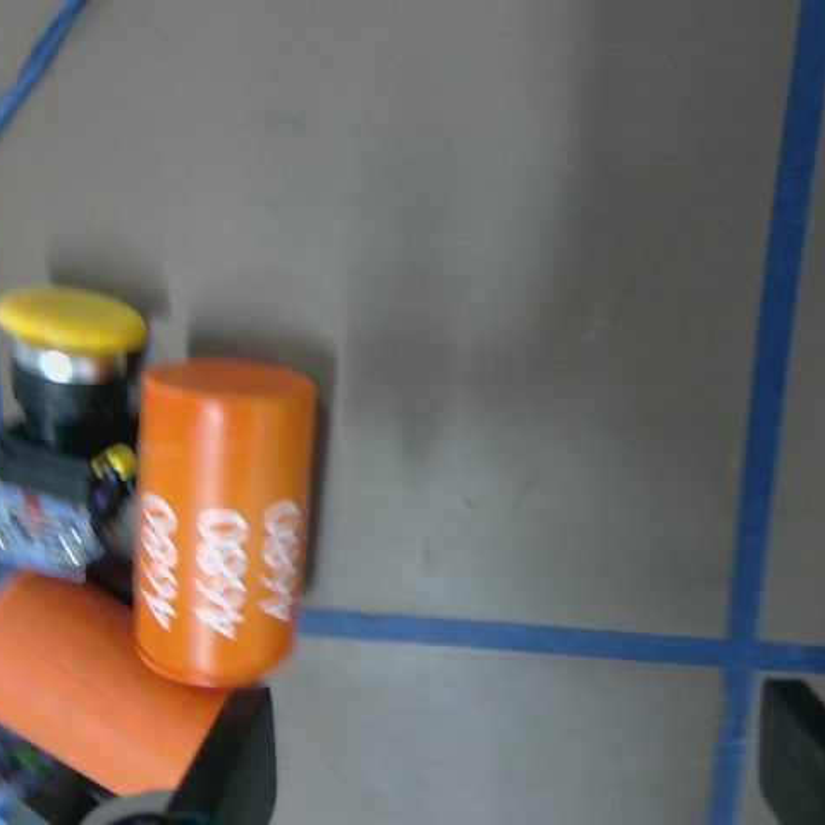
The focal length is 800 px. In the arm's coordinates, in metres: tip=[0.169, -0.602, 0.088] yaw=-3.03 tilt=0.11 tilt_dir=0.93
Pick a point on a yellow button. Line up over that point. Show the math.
Yellow button: at (78, 322)
Going straight down, the gripper lands at: (511, 540)
Offset right in the image ≈ -0.118 m
Offset up in the image ≈ 0.073 m
Image right, in the arm's axes = (cos(yaw), sin(yaw)) = (cos(-3.03), sin(-3.03)) = (-0.994, -0.111)
Image up, in the arm's axes = (-sin(yaw), cos(yaw)) = (0.111, -0.994)
Move = offset right · image right + offset up · image up = -0.118 · (-0.994, -0.111) + 0.073 · (0.111, -0.994) = (0.125, -0.059) m
Goal = tip + move = (0.169, -0.602) + (0.125, -0.059) = (0.294, -0.661) m
Length of the move = √(0.125² + (-0.059)²) = 0.138 m
Already lined up (within 0.02 m)? 0.138 ≥ 0.02, so no
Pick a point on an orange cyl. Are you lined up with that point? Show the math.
Orange cyl: at (227, 425)
Going straight down, the gripper lands at: (511, 540)
Offset right in the image ≈ -0.072 m
Offset up in the image ≈ 0.046 m
Image right, in the arm's axes = (cos(yaw), sin(yaw)) = (cos(-3.03), sin(-3.03)) = (-0.994, -0.111)
Image up, in the arm's axes = (-sin(yaw), cos(yaw)) = (0.111, -0.994)
Move = offset right · image right + offset up · image up = -0.072 · (-0.994, -0.111) + 0.046 · (0.111, -0.994) = (0.077, -0.038) m
Goal = tip + move = (0.169, -0.602) + (0.077, -0.038) = (0.246, -0.640) m
Length of the move = √(0.077² + (-0.038)²) = 0.086 m
Lined up (within 0.02 m)? 0.086 ≥ 0.02, so no
